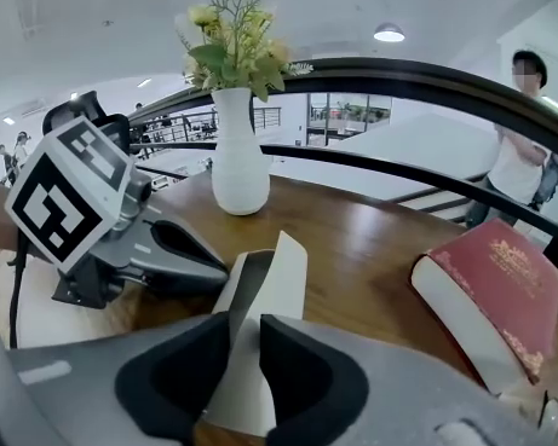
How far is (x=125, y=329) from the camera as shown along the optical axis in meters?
0.131

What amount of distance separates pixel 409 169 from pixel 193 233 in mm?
461

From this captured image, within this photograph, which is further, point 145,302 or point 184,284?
point 145,302

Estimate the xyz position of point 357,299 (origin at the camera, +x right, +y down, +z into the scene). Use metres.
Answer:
(0.085, 0.079, 0.182)

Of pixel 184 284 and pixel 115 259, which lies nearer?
pixel 115 259

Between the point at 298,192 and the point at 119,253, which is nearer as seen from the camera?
the point at 119,253

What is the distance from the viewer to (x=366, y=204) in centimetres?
34.8

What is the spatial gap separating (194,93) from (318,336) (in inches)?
30.02

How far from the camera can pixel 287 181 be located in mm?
439

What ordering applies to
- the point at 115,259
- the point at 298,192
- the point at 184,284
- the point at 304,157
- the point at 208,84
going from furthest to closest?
the point at 304,157
the point at 298,192
the point at 208,84
the point at 184,284
the point at 115,259

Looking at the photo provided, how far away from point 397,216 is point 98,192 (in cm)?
39.8

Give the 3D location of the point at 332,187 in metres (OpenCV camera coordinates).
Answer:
(0.121, -0.079, 0.411)

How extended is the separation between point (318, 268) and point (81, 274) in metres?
0.230

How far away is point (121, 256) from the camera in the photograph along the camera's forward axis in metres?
0.094

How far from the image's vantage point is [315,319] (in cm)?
16.4

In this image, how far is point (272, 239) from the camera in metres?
0.261

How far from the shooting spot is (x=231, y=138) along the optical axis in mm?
248

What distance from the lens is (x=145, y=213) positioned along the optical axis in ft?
0.471

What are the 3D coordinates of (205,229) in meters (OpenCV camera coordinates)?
(-0.121, 0.010, 0.283)

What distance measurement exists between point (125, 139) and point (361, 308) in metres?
0.962

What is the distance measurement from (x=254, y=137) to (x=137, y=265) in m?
0.241

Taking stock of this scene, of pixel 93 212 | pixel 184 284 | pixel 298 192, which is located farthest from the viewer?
pixel 298 192

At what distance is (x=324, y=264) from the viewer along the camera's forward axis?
22.4cm
